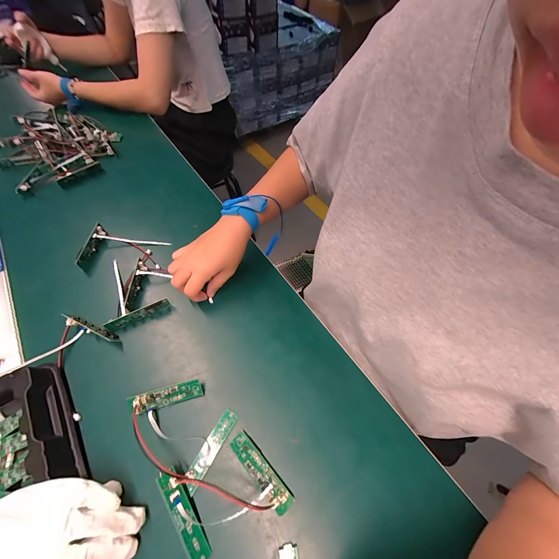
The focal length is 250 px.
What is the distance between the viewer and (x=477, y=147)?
0.530 feet

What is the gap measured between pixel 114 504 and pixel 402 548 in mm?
273

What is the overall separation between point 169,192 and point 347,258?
0.396 metres

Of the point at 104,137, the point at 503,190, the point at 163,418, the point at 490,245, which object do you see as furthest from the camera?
the point at 104,137

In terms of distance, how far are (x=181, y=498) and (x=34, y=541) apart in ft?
0.366

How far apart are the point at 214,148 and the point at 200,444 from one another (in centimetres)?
85.3

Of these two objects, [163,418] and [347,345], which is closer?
[163,418]

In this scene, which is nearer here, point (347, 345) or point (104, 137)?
point (347, 345)

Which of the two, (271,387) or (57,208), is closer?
(271,387)

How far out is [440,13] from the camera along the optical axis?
160mm

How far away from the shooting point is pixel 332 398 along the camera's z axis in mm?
299

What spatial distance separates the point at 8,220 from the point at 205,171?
0.559m

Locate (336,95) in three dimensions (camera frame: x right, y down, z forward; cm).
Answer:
(5.6, -18.2, 24.4)

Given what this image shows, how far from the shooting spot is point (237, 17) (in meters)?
1.213

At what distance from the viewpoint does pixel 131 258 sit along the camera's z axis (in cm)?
39.9

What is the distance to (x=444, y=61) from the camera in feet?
0.537

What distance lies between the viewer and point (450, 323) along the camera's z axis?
21.2 centimetres

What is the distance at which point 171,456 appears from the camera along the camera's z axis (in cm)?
27.0

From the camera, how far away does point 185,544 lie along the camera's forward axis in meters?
0.228

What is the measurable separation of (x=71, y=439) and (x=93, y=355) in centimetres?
9.3

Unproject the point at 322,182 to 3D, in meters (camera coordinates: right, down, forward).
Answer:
(0.060, -0.135, 0.342)

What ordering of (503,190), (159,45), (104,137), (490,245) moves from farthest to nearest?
(159,45) → (104,137) → (490,245) → (503,190)

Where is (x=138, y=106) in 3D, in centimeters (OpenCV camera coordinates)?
(-39.0, -47.8, 68.1)
